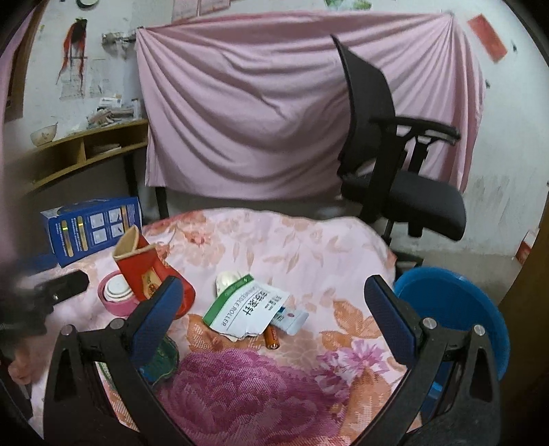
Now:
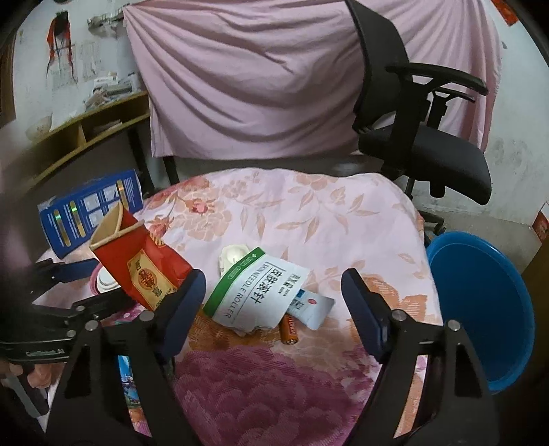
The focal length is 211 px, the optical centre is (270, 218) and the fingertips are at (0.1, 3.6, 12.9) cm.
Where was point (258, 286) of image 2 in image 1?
[248, 302]
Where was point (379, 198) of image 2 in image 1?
[351, 239]
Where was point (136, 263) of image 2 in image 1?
[148, 278]
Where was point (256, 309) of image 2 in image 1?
[247, 319]
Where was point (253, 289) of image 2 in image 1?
[244, 304]
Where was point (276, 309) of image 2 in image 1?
[262, 320]
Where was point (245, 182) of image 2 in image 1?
[237, 221]
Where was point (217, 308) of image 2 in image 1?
[214, 318]
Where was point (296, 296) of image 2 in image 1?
[278, 312]
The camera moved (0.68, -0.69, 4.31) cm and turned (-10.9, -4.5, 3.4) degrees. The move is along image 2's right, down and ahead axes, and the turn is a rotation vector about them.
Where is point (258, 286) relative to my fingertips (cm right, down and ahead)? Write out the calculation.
Same point in image 1: (248, 302)
Lens distortion: too large to triangulate
Estimated depth ≈ 13.4 cm
Right of the camera ≈ -0.8 cm
Down from the camera ≈ 4.5 cm
From the fingertips = (right, down, depth) - fingertips = (-0.8, 4.5, 13.4) - (0.1, 3.6, 12.9) = (-0.9, 0.9, 0.5) cm
Would closing now pinch that exact spot? yes
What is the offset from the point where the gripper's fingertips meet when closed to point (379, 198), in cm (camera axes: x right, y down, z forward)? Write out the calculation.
Same point in image 1: (351, 239)
Lens distortion: too large to triangulate
Estimated depth ≈ 21.1 cm
Right of the camera ≈ 12.1 cm
Down from the camera ≈ -2.2 cm
From the fingertips = (right, down, depth) - fingertips = (12.1, -2.2, 21.1) - (0.1, 3.6, 12.9) = (12.0, -5.8, 8.2) cm
Would closing now pinch that exact spot? no
